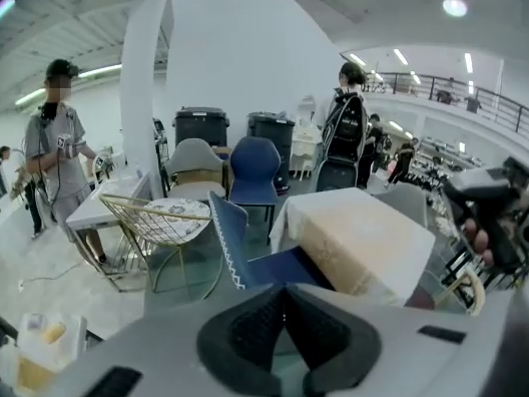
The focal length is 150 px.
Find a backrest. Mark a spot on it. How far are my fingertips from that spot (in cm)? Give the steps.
Where the fingertips would meet: pixel (294, 279), depth ~ 11.0 cm
Backrest: pixel (253, 156), depth ~ 127.4 cm
Ahead = object depth - fingertip depth = 127.4 - 11.0 = 116.4 cm
Right of the fingertips ~ -27.0 cm
Down from the fingertips ~ -52.4 cm
Straight-line distance = sqrt(ahead**2 + right**2 + down**2) = sqrt(116.4**2 + (-27.0)**2 + (-52.4)**2) = 130.5 cm
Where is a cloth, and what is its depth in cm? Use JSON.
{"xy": [372, 253], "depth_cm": 46.5}
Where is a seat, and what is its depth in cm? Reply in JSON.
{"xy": [292, 266], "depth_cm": 65.8}
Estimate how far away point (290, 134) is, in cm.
182.6
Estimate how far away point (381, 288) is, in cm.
36.4
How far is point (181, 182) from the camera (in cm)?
124.4
